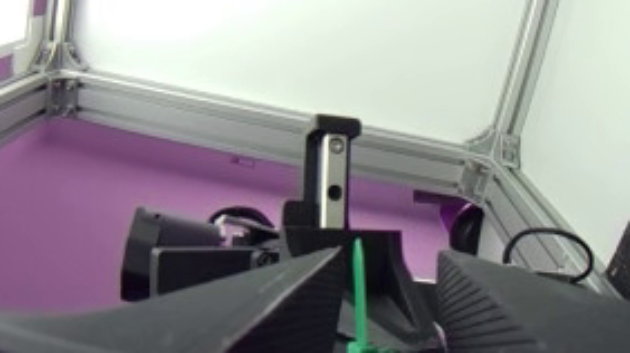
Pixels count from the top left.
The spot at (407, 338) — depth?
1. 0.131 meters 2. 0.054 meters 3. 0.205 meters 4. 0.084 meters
1
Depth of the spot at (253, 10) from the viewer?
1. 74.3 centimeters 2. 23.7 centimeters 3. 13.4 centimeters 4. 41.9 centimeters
1
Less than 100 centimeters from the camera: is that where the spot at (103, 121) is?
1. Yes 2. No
1
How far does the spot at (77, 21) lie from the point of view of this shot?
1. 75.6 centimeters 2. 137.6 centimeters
1
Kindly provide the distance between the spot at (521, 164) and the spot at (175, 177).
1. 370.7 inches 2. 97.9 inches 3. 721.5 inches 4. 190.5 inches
2
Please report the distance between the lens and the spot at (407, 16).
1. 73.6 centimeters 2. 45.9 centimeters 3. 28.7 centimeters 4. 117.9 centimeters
1
